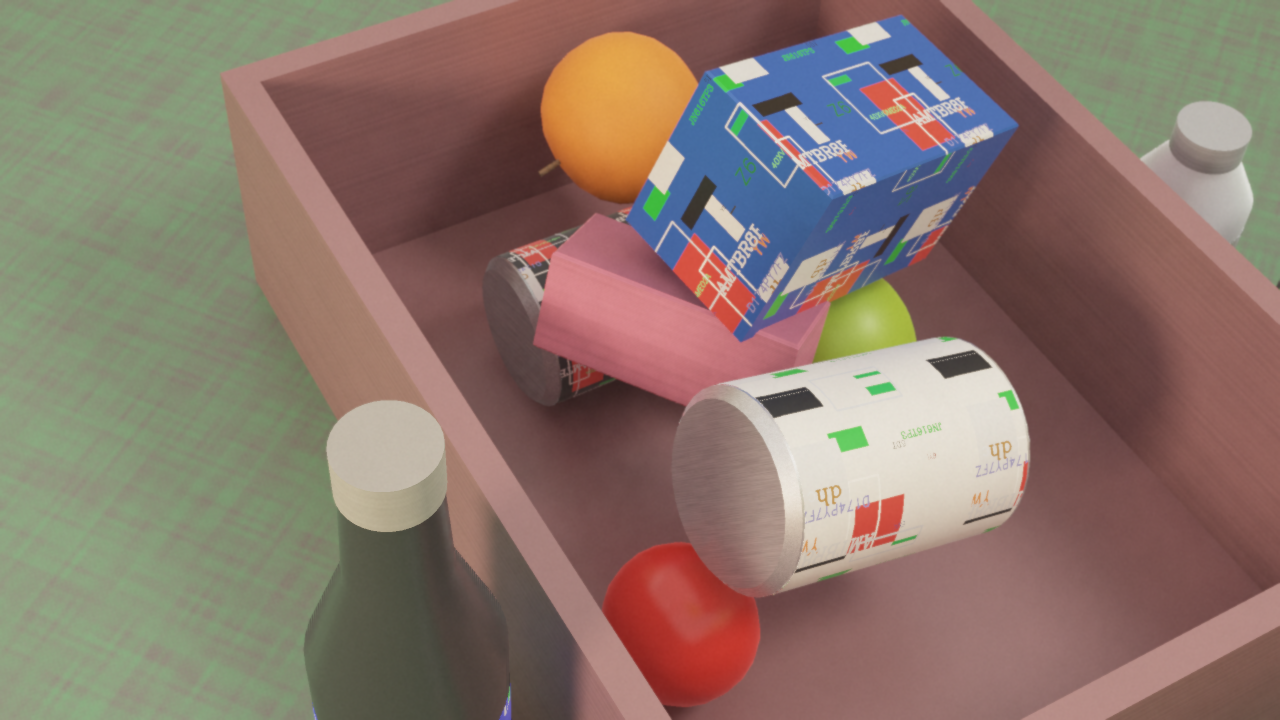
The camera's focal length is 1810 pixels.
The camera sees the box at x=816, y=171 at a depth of 60.8 centimeters.
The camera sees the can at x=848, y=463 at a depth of 59.8 centimeters.
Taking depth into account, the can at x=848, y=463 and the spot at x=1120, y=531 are 19.2 centimeters apart.
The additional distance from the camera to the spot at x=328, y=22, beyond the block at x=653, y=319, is 26.8 centimeters.
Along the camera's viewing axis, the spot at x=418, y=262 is 82.1 centimeters out.
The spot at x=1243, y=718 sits 62.4 centimeters from the camera.
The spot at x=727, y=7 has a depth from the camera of 83.0 centimeters.
